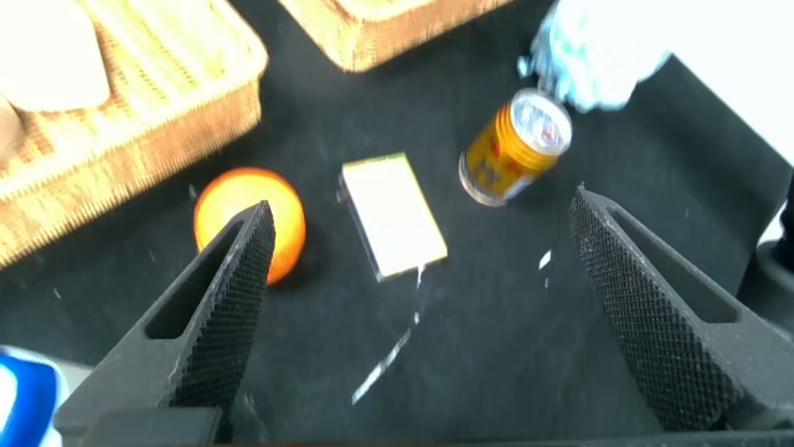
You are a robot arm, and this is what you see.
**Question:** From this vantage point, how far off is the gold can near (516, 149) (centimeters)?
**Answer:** Maybe 33.4 centimeters.

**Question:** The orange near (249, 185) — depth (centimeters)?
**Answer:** Maybe 25.7 centimeters.

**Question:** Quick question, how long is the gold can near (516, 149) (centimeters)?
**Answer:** I make the gold can near (516, 149) about 11.0 centimeters.

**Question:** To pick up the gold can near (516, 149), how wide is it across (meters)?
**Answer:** I'd say 0.064 meters.

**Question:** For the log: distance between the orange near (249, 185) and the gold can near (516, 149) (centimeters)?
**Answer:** I get 21.3 centimeters.

